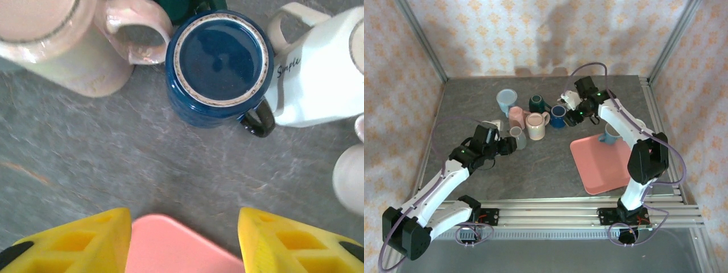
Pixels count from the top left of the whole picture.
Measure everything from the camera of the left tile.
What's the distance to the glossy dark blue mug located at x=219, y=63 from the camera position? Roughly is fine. 16 cm
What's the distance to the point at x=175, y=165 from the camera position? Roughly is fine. 24 cm
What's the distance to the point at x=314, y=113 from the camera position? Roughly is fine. 18 cm
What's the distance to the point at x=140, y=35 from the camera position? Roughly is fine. 25 cm
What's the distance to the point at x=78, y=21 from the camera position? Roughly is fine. 13 cm
